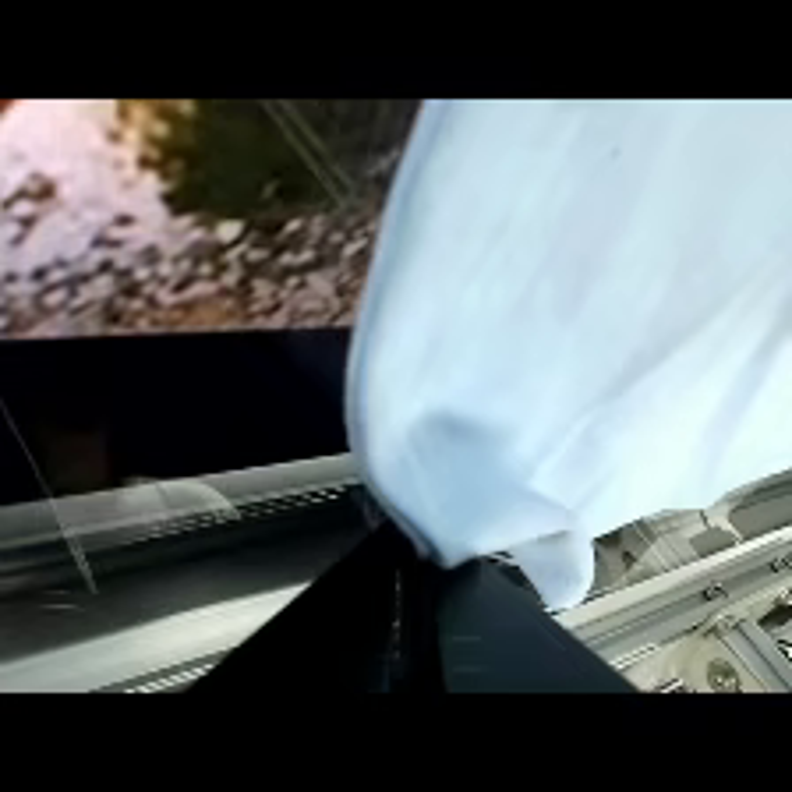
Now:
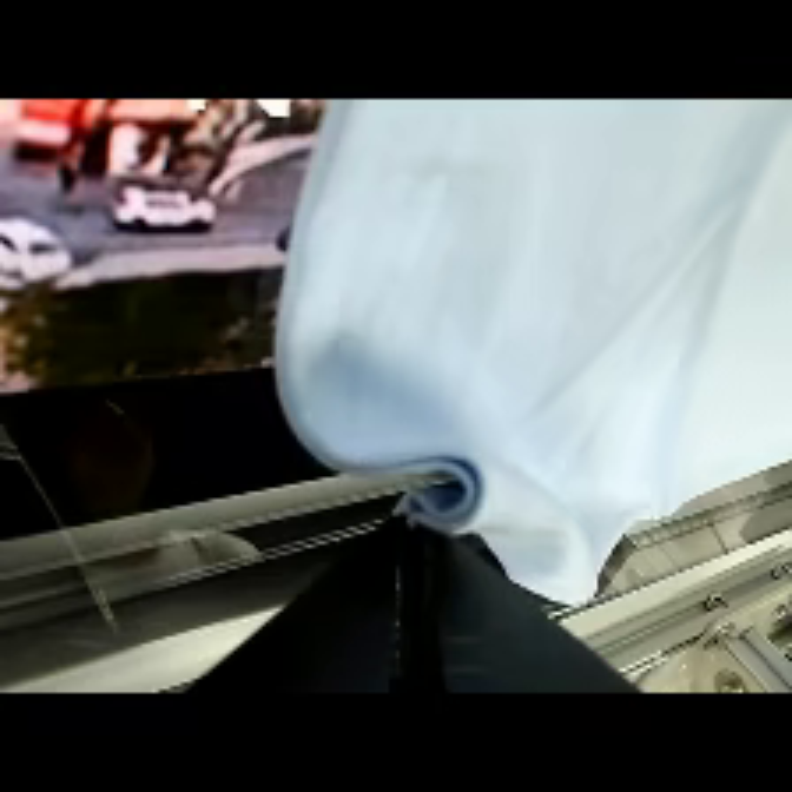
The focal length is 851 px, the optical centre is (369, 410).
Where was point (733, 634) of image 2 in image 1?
[731, 624]
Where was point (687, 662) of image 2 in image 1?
[683, 651]
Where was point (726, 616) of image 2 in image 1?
[727, 607]
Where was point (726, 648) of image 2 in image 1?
[720, 638]
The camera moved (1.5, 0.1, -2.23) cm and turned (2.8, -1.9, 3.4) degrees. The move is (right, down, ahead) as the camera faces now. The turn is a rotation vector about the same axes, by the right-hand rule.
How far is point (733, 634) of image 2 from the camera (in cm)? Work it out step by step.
Same point in image 1: (731, 624)
Lens distortion: small
With the camera's turn undone = (731, 624) rotated by (-2.8, 1.9, -3.4) degrees = (784, 649)
Disparity in x = 784 - 733 = 51 px
Pixels from centre = 784 - 369 = 415 px
Depth = (focal length · move right - pixels from centre · move ahead) / disparity = (851 · 1.5 - 415 · (-2.23)) / 51 = (1276.5 - (-925.45)) / 51 = 2201.95 / 51 = 43.2 cm
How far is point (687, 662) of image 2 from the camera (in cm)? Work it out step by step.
Same point in image 1: (683, 651)
Lens distortion: small
With the camera's turn undone = (683, 651) rotated by (-2.8, 1.9, -3.4) degrees = (736, 680)
Disparity in x = 736 - 687 = 49 px
Pixels from centre = 736 - 369 = 367 px
Depth = (focal length · move right - pixels from centre · move ahead) / disparity = (851 · 1.5 - 367 · (-2.23)) / 49 = (1276.5 - (-818.41)) / 49 = 2094.91 / 49 = 42.8 cm
